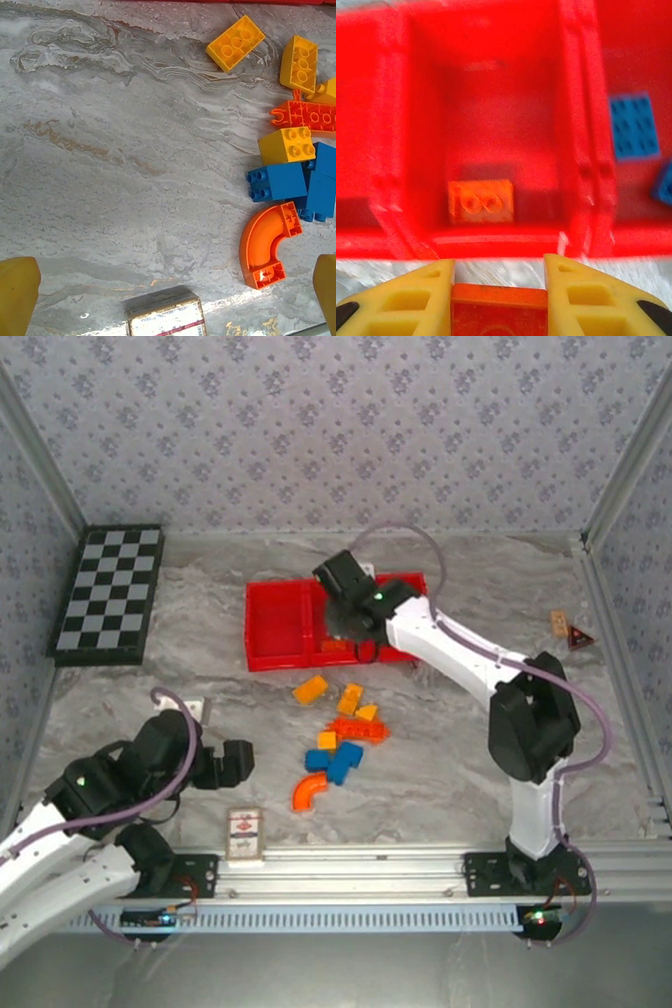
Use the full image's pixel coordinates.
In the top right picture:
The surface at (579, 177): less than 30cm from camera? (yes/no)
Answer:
Yes.
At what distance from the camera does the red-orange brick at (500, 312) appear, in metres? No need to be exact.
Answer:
0.07m.
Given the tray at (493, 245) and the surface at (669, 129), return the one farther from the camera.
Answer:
The surface at (669, 129).
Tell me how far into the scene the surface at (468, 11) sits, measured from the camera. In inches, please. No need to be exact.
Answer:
7in.
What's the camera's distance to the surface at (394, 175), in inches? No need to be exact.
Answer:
6in.
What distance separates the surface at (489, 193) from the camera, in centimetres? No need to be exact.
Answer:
21cm.
